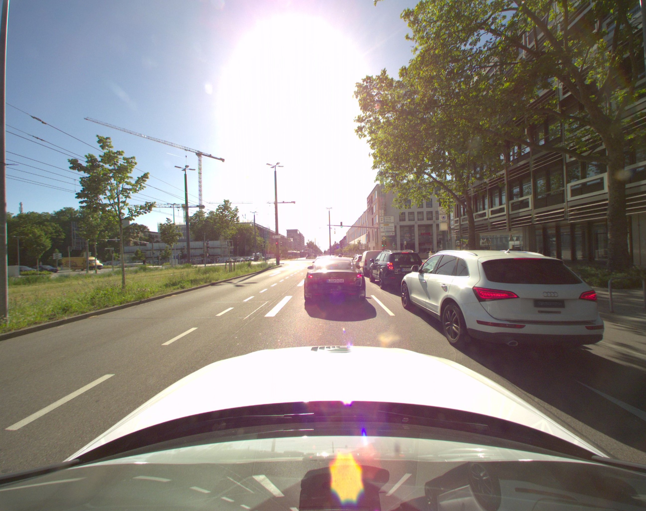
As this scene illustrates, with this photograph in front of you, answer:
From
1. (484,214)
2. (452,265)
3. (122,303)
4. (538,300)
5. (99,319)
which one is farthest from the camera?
(484,214)

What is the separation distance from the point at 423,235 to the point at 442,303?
2842 inches

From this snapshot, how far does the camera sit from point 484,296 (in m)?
3.58

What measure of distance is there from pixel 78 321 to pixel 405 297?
824cm

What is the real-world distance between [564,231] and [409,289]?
74.8 ft

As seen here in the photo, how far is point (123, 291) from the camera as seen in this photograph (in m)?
7.68

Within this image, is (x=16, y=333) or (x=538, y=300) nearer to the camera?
(x=538, y=300)

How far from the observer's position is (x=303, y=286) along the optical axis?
11835 mm

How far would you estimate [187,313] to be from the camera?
644 centimetres

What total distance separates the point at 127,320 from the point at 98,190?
225 inches

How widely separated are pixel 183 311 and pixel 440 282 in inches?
259

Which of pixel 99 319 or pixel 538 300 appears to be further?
pixel 99 319

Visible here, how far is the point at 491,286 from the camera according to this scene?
11.5 feet

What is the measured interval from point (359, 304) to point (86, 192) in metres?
10.00

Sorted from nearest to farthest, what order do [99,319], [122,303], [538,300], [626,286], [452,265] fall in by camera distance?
[538,300] → [452,265] → [99,319] → [122,303] → [626,286]

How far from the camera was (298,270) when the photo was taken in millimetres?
23302

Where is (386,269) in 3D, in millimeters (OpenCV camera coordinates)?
(2475, 631, 10083)

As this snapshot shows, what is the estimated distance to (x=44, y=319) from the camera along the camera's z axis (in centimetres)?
554

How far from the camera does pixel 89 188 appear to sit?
8.38m

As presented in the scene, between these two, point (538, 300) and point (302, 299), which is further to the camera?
point (302, 299)

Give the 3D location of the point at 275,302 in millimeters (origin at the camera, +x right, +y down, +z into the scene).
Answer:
(-1668, 1534, 7737)

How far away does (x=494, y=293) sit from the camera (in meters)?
3.50

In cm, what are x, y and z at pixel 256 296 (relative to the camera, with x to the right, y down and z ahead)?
(-267, 157, 911)
